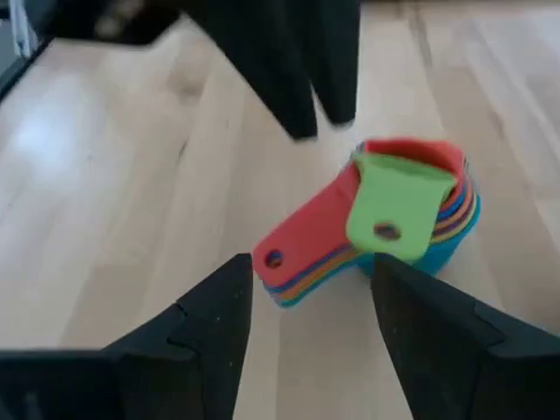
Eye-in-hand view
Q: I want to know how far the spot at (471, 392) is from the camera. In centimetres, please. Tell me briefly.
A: About 6.1cm.
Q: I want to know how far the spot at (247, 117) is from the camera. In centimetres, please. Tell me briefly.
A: About 37.1cm.
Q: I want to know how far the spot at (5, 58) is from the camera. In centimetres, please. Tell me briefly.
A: About 47.5cm.
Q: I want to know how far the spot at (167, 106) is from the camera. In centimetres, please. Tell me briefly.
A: About 39.2cm.
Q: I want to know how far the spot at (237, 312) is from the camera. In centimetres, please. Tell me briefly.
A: About 8.4cm.
